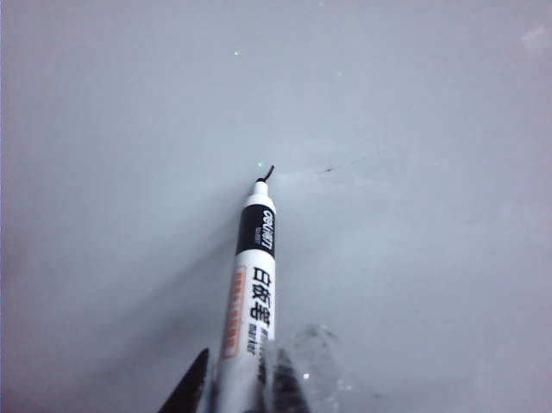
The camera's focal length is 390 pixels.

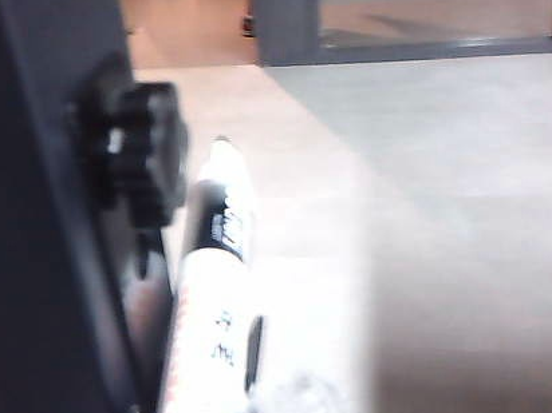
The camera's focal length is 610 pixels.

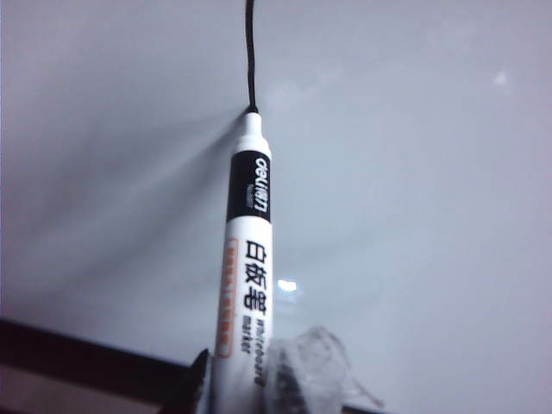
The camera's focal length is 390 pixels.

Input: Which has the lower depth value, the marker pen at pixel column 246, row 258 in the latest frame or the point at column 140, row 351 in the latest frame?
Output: The marker pen at pixel column 246, row 258 in the latest frame
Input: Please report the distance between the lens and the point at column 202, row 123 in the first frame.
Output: 18.4 cm
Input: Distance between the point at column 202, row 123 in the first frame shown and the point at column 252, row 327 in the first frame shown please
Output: 11.1 cm
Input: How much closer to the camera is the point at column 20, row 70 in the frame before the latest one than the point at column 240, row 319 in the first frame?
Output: 3.0 cm
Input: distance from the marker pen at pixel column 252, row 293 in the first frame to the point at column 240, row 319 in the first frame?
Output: 1.0 cm
